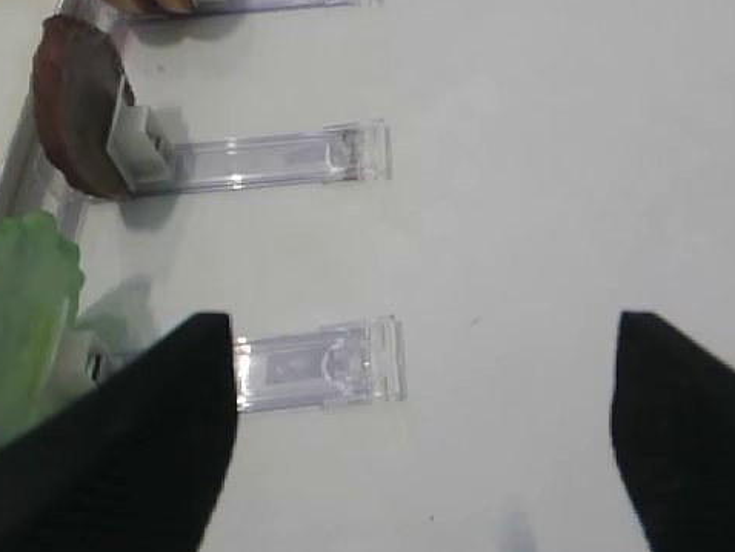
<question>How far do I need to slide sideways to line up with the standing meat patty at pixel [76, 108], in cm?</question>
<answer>left by 15.9 centimeters</answer>
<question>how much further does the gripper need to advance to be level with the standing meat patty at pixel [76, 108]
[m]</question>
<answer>about 0.236 meters</answer>
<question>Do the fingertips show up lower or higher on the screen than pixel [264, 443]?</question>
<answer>higher</answer>
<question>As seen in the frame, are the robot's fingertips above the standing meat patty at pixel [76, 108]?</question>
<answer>no</answer>
